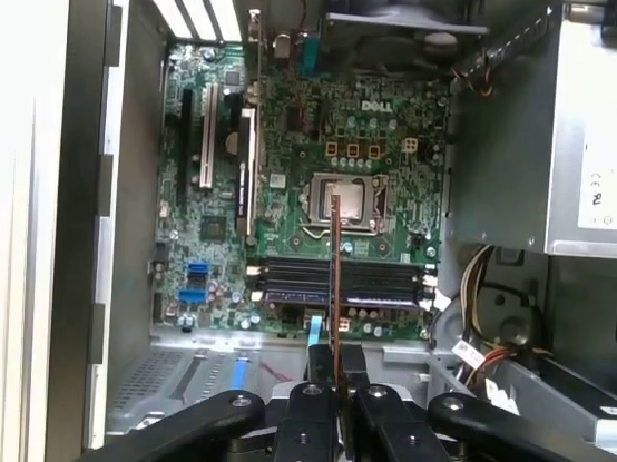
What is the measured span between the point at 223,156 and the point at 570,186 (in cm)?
25.4

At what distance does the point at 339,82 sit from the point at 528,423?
1.075ft

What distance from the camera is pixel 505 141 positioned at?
0.301 meters

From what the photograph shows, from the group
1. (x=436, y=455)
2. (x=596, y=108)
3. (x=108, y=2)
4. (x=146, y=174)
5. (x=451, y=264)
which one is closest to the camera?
(x=436, y=455)

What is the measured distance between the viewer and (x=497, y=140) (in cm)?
31.2

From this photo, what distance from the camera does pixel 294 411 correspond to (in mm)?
108

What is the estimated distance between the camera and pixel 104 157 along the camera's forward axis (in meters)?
0.221

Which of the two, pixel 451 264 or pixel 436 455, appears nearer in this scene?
pixel 436 455

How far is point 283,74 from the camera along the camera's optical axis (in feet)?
1.230

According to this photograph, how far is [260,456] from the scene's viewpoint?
4.18 inches

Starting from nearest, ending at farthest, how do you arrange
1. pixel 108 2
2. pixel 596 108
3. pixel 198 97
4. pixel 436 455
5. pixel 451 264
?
1. pixel 436 455
2. pixel 108 2
3. pixel 596 108
4. pixel 198 97
5. pixel 451 264

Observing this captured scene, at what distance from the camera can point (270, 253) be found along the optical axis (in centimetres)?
38.0

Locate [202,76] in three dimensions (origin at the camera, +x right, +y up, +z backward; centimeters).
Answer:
(-9.1, 13.2, -37.1)

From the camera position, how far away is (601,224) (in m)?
0.248

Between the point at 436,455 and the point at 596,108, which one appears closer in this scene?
the point at 436,455

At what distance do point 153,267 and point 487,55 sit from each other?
12.17 inches

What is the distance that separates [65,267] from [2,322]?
0.228m

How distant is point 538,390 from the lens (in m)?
0.309

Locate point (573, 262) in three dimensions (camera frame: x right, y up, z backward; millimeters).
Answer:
(222, -26, -371)

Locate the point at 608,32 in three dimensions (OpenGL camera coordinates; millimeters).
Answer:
(164, 109, -241)

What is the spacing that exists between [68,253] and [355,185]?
0.232 metres

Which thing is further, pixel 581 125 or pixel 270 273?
pixel 270 273

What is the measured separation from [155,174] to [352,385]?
283 mm
